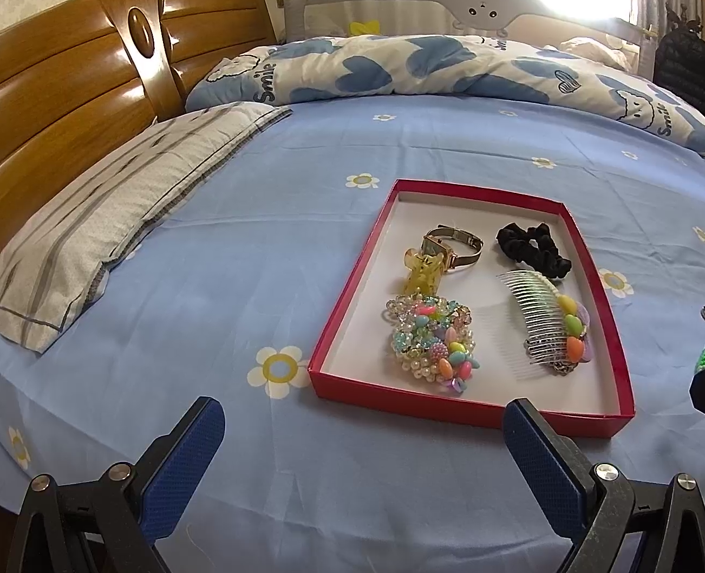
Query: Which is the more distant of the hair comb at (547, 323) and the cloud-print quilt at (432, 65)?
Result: The cloud-print quilt
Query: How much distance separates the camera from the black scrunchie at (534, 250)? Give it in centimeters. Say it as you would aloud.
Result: Twenty-eight centimetres
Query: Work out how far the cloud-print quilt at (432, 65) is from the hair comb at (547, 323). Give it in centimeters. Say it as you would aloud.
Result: Eighty-five centimetres
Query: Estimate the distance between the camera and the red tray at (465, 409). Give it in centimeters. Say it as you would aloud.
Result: Seventeen centimetres
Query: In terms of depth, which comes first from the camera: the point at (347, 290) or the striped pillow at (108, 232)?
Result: The point at (347, 290)
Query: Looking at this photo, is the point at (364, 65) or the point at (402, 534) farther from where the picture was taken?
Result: The point at (364, 65)
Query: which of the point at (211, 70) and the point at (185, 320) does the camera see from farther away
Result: The point at (211, 70)
